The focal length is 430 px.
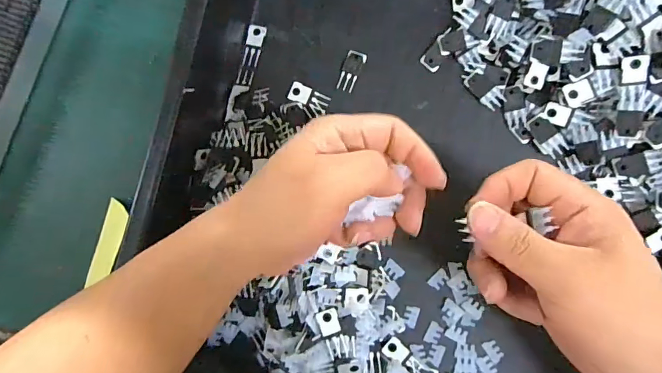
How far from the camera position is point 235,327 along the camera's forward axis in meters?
0.36

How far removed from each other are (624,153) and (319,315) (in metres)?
0.25

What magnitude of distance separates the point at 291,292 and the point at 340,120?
0.14 meters

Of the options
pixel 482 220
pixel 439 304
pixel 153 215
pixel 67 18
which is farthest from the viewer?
pixel 67 18

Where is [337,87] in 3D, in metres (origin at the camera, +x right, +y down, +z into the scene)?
(0.005, -0.083, 0.359)

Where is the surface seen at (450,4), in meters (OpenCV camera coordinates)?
(0.095, -0.145, 0.346)

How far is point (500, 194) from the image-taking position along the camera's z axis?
0.24 meters

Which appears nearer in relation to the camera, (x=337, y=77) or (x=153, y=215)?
(x=153, y=215)

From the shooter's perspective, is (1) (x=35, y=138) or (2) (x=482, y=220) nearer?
(2) (x=482, y=220)

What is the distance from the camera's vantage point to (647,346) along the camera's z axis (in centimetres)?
19.2

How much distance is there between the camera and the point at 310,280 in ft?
1.06

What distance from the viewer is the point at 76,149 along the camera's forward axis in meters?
0.41

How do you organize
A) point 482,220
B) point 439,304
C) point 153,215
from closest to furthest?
point 482,220
point 153,215
point 439,304

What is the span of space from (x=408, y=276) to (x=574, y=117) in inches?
6.75

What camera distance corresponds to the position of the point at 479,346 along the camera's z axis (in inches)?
12.93

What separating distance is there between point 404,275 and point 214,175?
6.59 inches

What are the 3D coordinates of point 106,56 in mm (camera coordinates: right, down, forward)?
(-214, -124, 413)

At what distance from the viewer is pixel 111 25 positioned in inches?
16.32

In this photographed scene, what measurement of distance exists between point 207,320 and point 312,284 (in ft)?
0.29

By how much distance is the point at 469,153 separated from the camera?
337mm

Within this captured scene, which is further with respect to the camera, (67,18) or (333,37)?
(67,18)

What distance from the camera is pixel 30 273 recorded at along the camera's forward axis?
413 millimetres

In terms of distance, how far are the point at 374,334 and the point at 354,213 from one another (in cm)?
12.0
